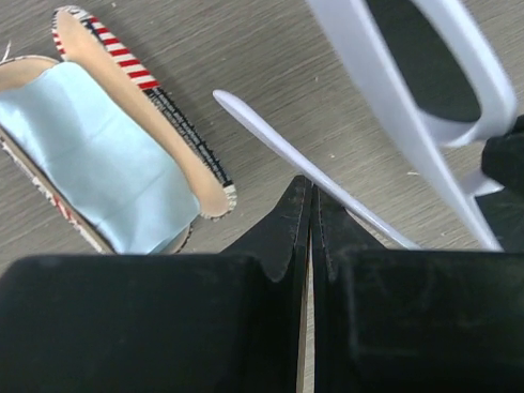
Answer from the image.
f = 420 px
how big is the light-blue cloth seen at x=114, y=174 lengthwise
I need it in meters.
0.134 metres.
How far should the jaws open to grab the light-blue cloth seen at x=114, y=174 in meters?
0.061 metres.
